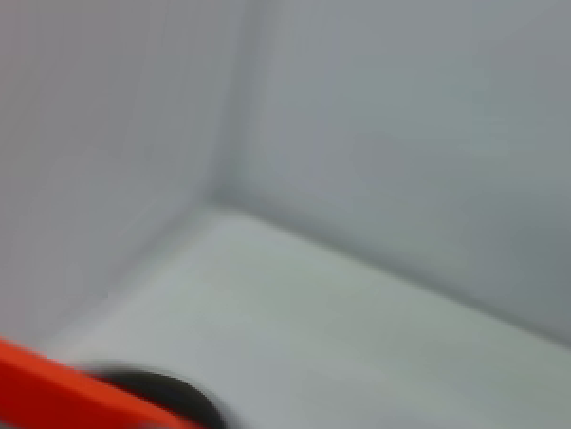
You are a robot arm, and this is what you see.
**Judge whether pixel [192, 376] lies more than 40 cm away from the camera.
A: Yes
B: No**
A

**How far into the scene is pixel [323, 141], counting from the camera?
A: 175.5 cm
B: 81.7 cm**
B

**Camera distance of pixel [6, 207]?
A: 60.9 cm
B: 31.5 cm**
A

